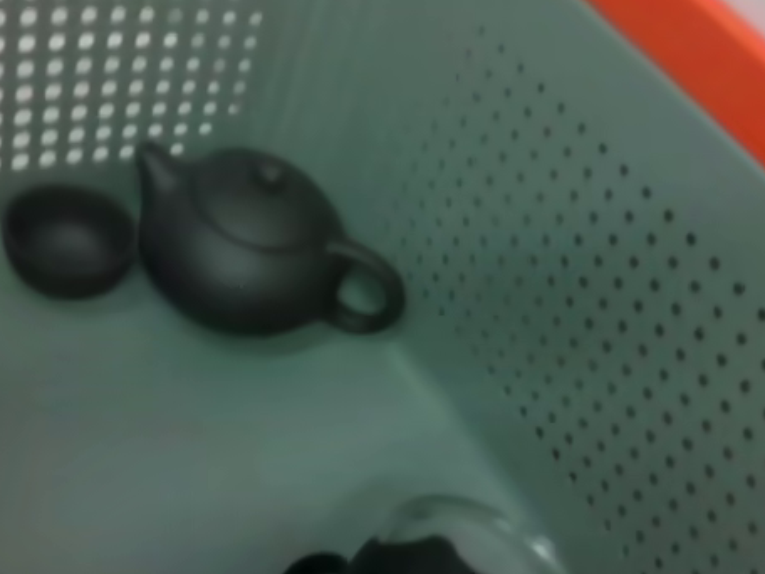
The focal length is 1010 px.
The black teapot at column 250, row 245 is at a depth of 37.2 centimeters.
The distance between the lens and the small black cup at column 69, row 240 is 38.2 centimeters.
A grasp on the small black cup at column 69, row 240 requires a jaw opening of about 4.6 centimeters.
